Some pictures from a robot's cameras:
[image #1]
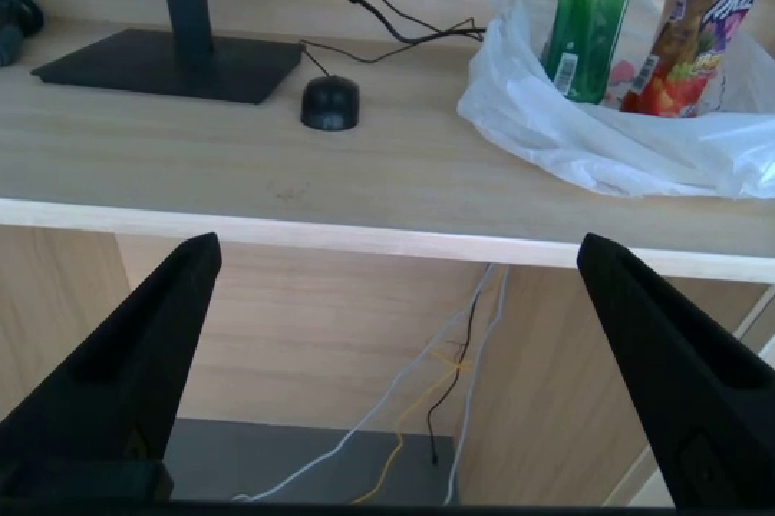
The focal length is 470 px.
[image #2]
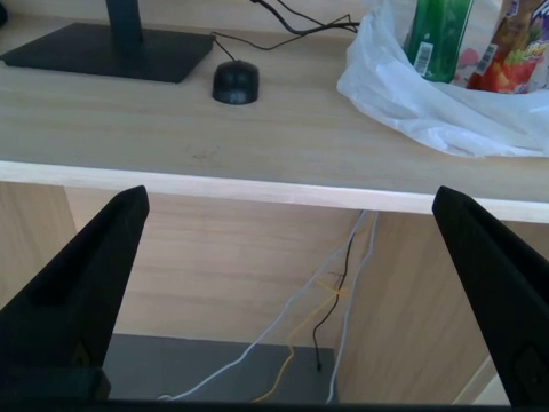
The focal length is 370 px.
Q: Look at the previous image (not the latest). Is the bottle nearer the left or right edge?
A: right
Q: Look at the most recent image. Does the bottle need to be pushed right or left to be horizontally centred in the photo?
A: left
